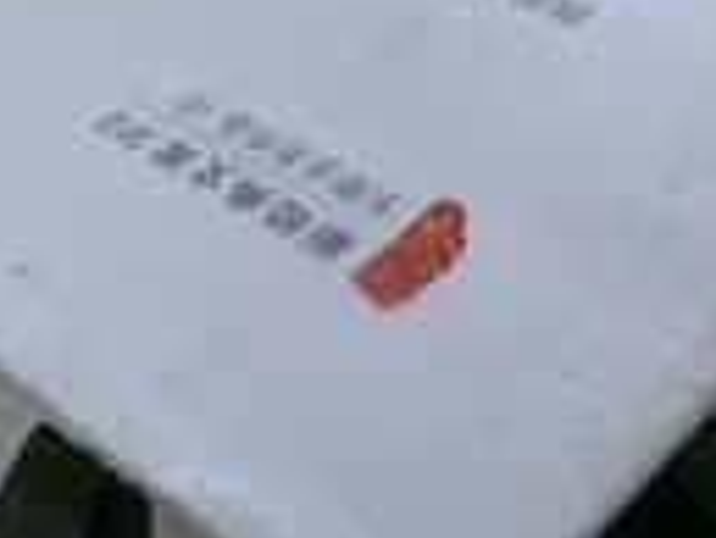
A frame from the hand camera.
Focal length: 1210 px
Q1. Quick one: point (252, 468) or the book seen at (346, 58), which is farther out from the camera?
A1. book seen at (346, 58)

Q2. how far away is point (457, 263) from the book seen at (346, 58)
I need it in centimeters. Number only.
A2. 2.1

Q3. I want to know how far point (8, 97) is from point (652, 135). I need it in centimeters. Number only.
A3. 4.7

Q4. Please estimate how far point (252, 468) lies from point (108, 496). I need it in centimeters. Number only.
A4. 1.3

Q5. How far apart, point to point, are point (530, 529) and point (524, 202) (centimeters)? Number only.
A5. 2.3

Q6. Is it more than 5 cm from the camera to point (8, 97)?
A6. yes

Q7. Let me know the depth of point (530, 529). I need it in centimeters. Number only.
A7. 6.6

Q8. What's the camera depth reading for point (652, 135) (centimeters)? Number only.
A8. 8.3

